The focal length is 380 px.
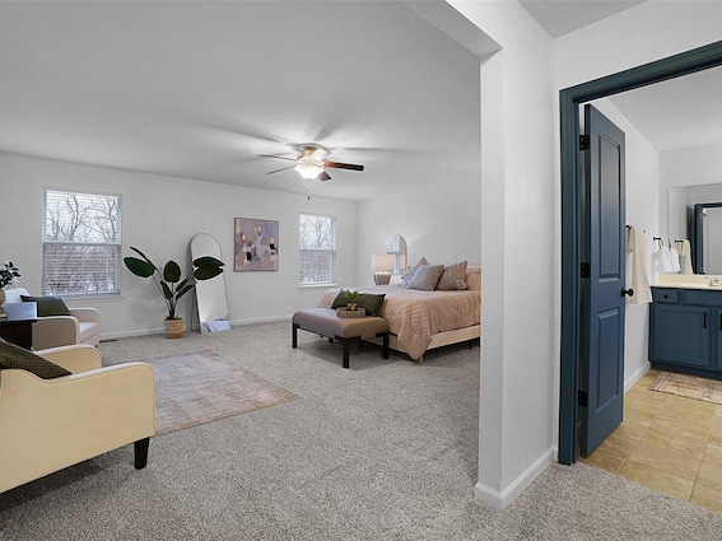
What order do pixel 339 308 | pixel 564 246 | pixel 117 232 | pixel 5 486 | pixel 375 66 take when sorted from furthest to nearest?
1. pixel 117 232
2. pixel 339 308
3. pixel 375 66
4. pixel 564 246
5. pixel 5 486

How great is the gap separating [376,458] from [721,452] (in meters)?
2.07

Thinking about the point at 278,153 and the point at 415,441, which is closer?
the point at 415,441

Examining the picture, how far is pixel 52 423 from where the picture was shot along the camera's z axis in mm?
1706

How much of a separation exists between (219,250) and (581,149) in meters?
5.64

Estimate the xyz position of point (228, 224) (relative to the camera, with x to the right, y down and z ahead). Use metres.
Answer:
(-2.25, -0.78, 6.67)

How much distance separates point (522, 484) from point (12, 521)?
7.51 feet

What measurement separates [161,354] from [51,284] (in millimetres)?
1985

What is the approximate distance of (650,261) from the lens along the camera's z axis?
378 centimetres

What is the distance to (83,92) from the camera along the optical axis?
311 centimetres

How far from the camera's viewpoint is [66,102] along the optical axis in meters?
3.32

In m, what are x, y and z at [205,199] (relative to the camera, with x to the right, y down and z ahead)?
(-2.54, -1.17, 6.43)

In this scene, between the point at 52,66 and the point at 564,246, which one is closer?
the point at 564,246

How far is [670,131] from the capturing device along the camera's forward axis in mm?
3380

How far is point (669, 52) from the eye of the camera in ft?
5.73

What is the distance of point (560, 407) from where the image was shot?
6.98ft

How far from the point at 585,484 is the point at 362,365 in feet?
8.11

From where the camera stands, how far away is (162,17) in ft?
7.06

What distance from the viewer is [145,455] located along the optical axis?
2.12 m

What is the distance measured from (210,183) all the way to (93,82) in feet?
11.7

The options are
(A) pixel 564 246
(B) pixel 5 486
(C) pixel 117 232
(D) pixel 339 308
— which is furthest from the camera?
(C) pixel 117 232

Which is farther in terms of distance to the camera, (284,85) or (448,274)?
(448,274)

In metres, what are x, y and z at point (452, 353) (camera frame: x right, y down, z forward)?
(1.13, 1.01, 4.67)
